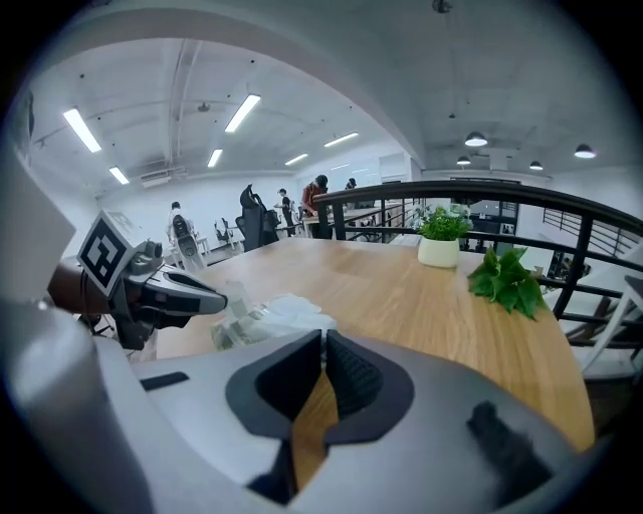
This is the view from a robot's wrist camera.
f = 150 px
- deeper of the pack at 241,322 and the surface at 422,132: the surface at 422,132
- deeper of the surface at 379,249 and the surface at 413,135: the surface at 413,135
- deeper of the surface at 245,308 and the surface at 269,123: the surface at 269,123
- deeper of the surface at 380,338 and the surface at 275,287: the surface at 275,287
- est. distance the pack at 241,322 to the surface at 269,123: 506.8 cm
